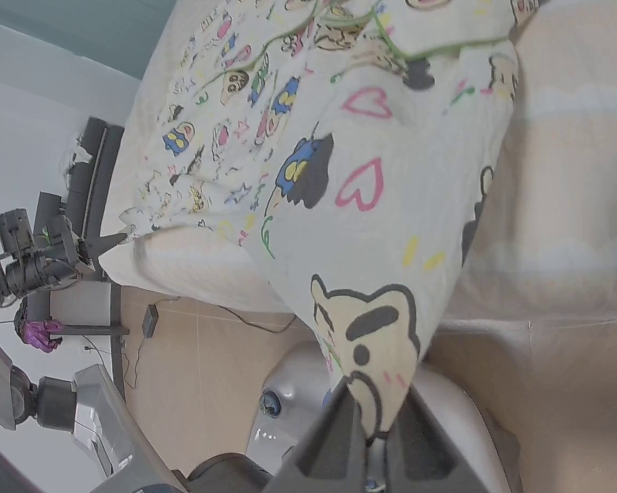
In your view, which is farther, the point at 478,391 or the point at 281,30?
the point at 478,391

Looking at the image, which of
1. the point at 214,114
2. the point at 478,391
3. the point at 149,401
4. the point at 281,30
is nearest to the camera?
the point at 281,30

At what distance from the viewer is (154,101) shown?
23.84 inches

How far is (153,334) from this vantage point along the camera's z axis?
157.7 centimetres

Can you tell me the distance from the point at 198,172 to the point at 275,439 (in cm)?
44.7

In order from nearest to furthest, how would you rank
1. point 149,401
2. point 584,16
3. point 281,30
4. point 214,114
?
1. point 584,16
2. point 281,30
3. point 214,114
4. point 149,401

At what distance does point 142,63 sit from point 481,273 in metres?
2.668

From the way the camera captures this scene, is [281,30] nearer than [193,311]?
Yes

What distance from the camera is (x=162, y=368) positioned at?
57.48 inches

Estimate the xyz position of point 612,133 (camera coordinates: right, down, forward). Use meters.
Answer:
(0.133, -0.050, 0.073)

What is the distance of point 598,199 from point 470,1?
12.3 cm

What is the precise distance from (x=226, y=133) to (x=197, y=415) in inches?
51.77

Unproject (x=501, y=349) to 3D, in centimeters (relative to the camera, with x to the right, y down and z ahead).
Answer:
(35.7, 20.5, 44.0)

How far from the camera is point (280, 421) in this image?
43.6cm

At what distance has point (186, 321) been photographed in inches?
49.96

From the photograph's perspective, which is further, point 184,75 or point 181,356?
point 181,356

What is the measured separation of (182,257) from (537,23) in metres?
0.402

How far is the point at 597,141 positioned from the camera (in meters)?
0.078

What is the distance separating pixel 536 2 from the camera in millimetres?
90

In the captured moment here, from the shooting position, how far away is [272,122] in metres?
0.221

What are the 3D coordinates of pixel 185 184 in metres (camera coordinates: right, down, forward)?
(-0.144, -0.068, 0.315)

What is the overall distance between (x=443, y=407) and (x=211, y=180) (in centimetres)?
36.9

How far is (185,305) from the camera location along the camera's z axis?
1301 millimetres
